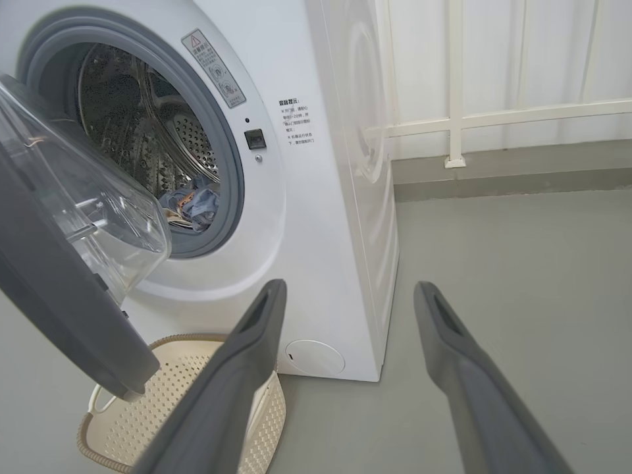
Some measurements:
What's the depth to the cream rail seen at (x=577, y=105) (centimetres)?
85.0 cm

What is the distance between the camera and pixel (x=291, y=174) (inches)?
14.1 in

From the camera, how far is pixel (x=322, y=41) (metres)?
0.298 m

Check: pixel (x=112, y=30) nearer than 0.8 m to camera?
yes

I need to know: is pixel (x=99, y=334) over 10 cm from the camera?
yes

